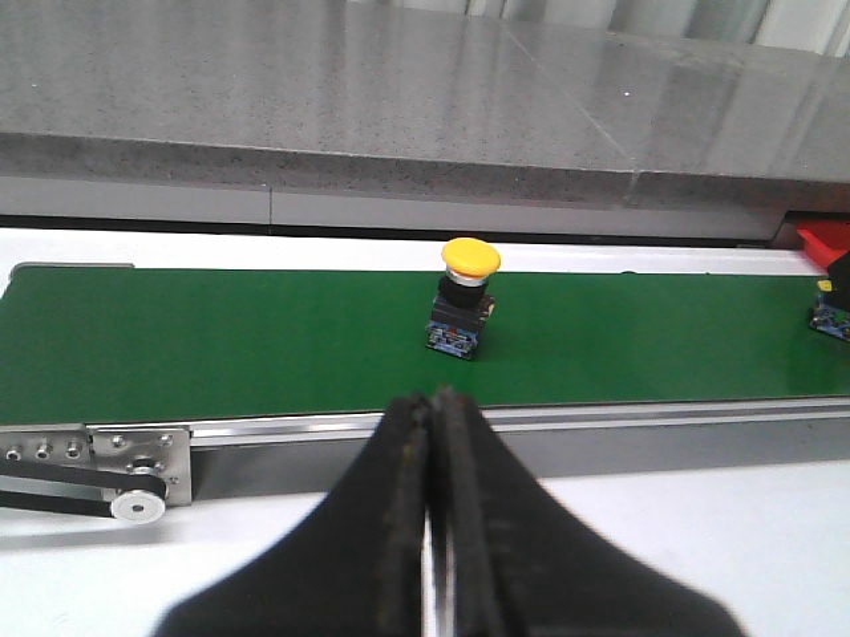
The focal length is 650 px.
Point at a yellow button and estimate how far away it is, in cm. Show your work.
Pixel: (468, 255)
Endpoints: (444, 248), (498, 266)
Size in pixels = √((498 − 444)² + (266 − 248)²) = 57 px
Physical size ≈ 3.5 cm
Distance from the camera = focal length × physical size / size in pixels = 650 × 3.5 / 57 = 39.9 cm
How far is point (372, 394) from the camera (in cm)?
40.2
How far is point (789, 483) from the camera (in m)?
0.485
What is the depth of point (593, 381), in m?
0.439
